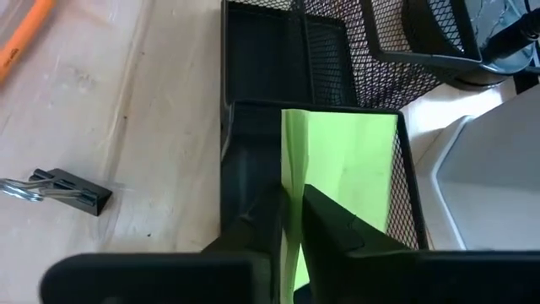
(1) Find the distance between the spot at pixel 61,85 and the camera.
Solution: I'd say 166 millimetres.
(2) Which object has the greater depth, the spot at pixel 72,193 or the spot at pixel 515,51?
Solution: The spot at pixel 515,51 sits farther back.
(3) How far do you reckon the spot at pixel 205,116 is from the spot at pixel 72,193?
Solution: Straight line: 86 millimetres.
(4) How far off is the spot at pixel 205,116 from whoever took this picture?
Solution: 184 millimetres from the camera.
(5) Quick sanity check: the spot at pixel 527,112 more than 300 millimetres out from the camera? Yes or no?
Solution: No
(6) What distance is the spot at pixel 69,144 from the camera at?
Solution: The spot at pixel 69,144 sits about 158 millimetres away.
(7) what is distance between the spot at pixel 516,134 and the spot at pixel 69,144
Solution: Just about 257 millimetres.
